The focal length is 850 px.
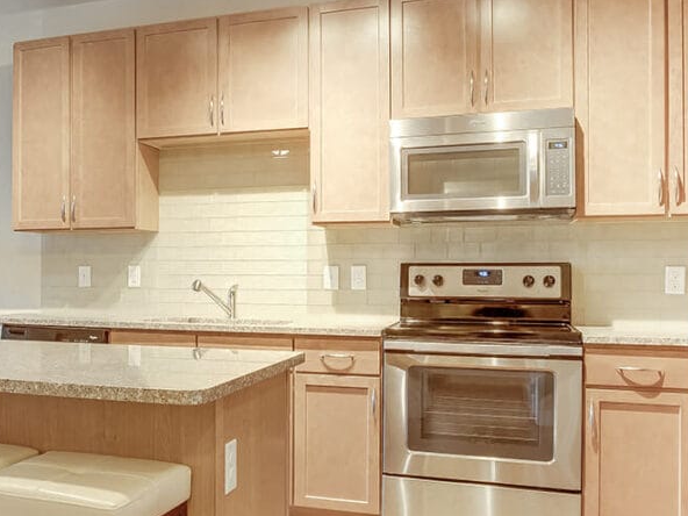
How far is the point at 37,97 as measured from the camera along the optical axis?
4.24 m

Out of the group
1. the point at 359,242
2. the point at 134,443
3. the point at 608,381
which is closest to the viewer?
the point at 134,443

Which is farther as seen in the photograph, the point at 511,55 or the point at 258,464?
the point at 511,55

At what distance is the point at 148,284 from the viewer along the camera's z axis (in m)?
4.49

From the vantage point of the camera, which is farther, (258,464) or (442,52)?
(442,52)

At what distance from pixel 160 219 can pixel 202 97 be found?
30.0 inches

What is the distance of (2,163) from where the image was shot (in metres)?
4.74

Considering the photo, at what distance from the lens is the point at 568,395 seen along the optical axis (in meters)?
3.54

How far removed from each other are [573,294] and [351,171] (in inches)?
43.5

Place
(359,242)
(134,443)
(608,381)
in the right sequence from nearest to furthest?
(134,443), (608,381), (359,242)

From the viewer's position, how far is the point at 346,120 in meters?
3.93

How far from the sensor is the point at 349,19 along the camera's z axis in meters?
3.92

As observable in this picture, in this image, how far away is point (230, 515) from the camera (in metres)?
2.04

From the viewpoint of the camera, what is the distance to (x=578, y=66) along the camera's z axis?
3.76 m

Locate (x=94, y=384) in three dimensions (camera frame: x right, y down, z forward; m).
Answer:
(-0.52, 0.27, 1.71)

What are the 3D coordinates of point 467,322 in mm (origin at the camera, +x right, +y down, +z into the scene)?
(514, 286, 3966)

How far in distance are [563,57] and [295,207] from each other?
137cm

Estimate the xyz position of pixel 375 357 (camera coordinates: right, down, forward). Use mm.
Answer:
(111, 419, 3692)

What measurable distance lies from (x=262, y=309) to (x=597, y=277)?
1.54 m

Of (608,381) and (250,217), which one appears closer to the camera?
(608,381)

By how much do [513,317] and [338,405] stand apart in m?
0.86

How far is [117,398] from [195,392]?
0.17 meters

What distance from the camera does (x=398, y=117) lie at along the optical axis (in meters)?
3.88
